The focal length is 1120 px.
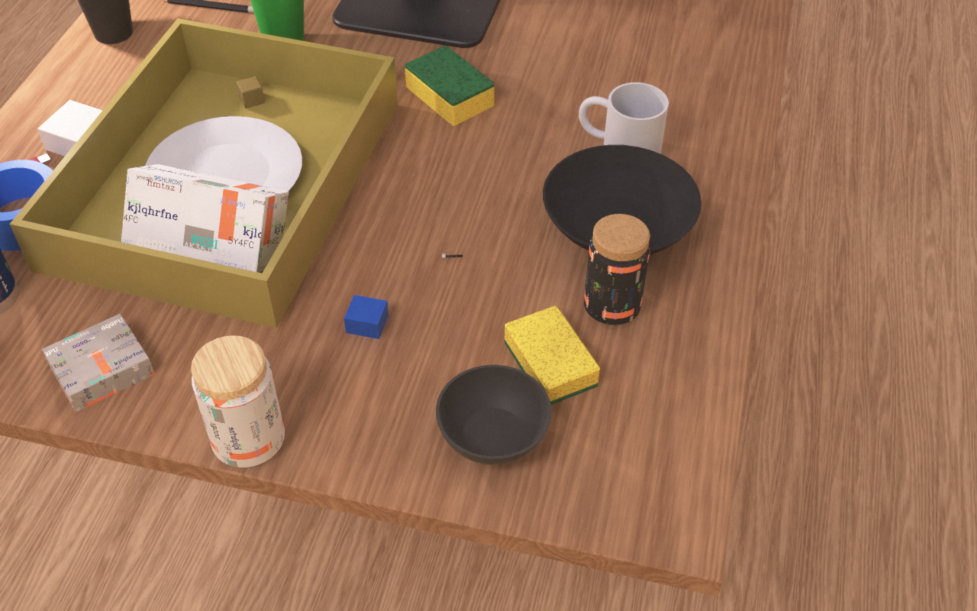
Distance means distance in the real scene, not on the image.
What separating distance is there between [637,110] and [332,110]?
0.394m

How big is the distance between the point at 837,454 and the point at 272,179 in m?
1.243

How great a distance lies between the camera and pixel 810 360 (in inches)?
87.72

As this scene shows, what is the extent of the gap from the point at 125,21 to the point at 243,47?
8.04 inches

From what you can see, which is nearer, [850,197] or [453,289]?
[453,289]

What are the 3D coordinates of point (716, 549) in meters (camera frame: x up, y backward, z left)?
(-0.226, -1.036, -0.211)

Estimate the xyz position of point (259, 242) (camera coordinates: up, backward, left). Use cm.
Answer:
(6.8, -120.0, 24.6)

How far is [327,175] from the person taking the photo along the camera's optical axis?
1263mm

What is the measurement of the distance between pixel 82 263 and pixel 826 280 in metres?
1.633

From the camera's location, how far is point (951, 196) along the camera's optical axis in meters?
2.548

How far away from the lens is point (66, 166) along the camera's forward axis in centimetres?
127.4

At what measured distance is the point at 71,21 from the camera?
2.984 m

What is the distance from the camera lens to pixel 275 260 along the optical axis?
1.174 m

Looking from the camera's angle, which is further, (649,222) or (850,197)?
(850,197)

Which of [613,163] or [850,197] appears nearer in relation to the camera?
[613,163]

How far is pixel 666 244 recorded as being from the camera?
1.231 meters

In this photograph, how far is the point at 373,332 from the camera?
1.195 metres

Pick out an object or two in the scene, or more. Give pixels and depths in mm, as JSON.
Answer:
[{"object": "mug", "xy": [633, 106], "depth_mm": 1385}, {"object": "sponge", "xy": [449, 85], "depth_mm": 1432}]
